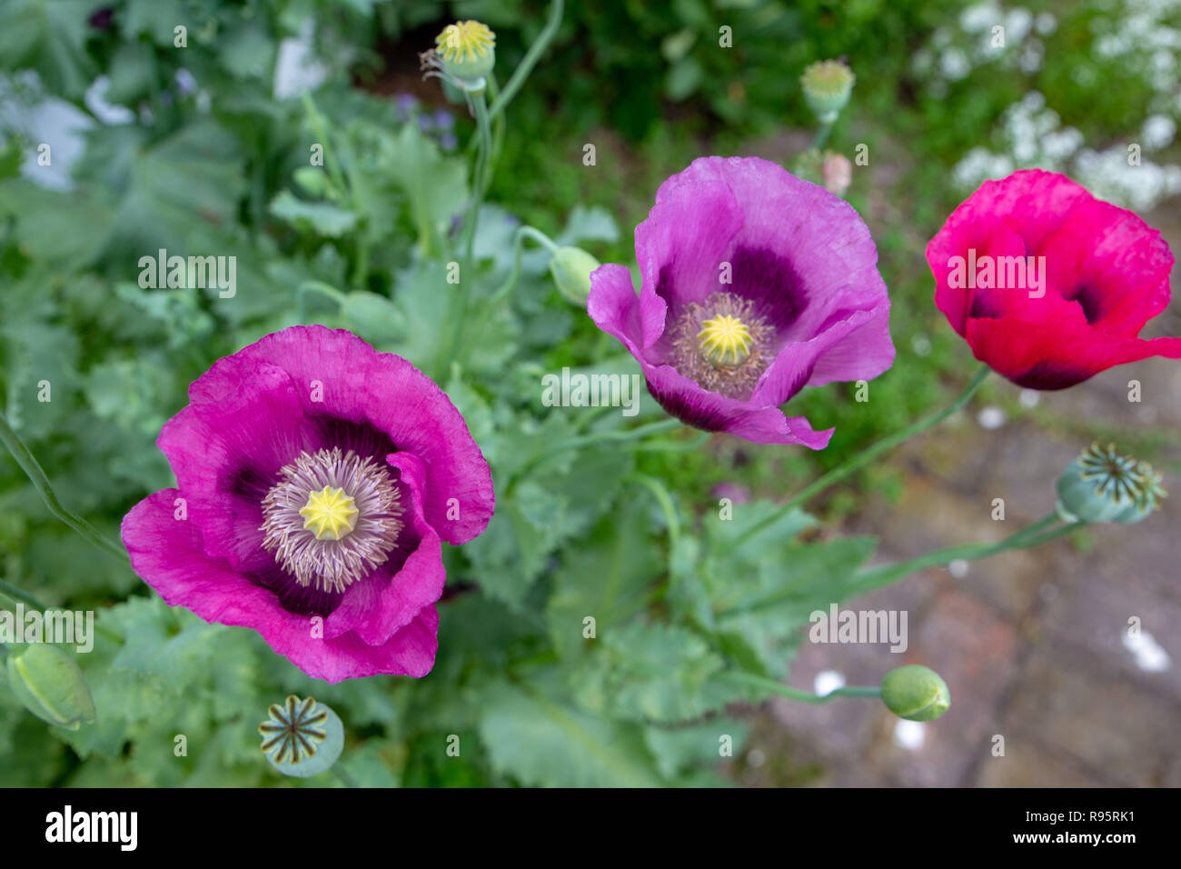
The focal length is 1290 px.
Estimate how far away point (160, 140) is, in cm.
56.6
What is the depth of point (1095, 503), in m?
0.38
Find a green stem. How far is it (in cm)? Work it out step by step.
Position in the image: (920, 563)
Endpoints: (719, 616), (1076, 524)
Size in pixels = sqrt((1076 - 719)^2 + (616 - 524)^2) = 369 px
Actual size: about 12.3 cm
Distance from the camera = focal length * actual size / size in pixels = 1290 * 12.3 / 369 = 43.0 cm
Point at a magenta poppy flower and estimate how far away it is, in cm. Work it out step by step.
Position in the image: (314, 504)
Endpoints: (212, 369), (431, 664)
Size in pixels = sqrt((431 - 212)^2 + (664 - 369)^2) = 367 px
Actual size: about 9.4 cm
Distance from the camera = focal length * actual size / size in pixels = 1290 * 9.4 / 367 = 33.0 cm
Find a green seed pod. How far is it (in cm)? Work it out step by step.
Position in the image: (1108, 487)
Endpoints: (1057, 487), (1164, 488)
Size in pixels = sqrt((1164 - 1057)^2 + (488 - 487)^2) = 107 px
Actual size: about 3.2 cm
Distance from the camera = focal length * actual size / size in pixels = 1290 * 3.2 / 107 = 38.6 cm
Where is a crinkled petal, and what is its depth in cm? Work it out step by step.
Position in the image: (256, 604)
Endpoints: (122, 534), (421, 675)
Size in pixels = sqrt((421 - 122)^2 + (675 - 534)^2) = 331 px
Actual size: about 8.3 cm
Distance from the camera = focal length * actual size / size in pixels = 1290 * 8.3 / 331 = 32.3 cm
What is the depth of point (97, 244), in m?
0.56
